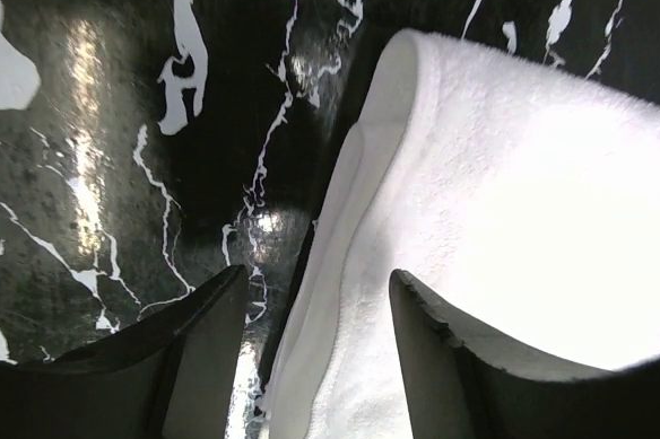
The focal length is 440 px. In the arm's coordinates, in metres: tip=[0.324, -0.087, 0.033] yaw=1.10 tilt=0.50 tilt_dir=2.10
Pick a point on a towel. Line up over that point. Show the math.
Towel: at (498, 176)
Where the gripper would land: (303, 250)
Error right in the image ≈ 0.066 m
Error up in the image ≈ 0.030 m
Image right, in the arm's axes = (cos(yaw), sin(yaw)) = (cos(1.10), sin(1.10)) = (0.454, 0.891)
Image up, in the arm's axes = (-sin(yaw), cos(yaw)) = (-0.891, 0.454)
Move = error right × image right + error up × image up = 0.066 × (0.454, 0.891) + 0.030 × (-0.891, 0.454) = (0.003, 0.072) m
Goal = tip + move = (0.324, -0.087) + (0.003, 0.072) = (0.327, -0.015) m
Length of the move = √(0.003² + 0.072²) = 0.072 m
Lined up to begin with (within 0.02 m)? 0.072 ≥ 0.02, so no
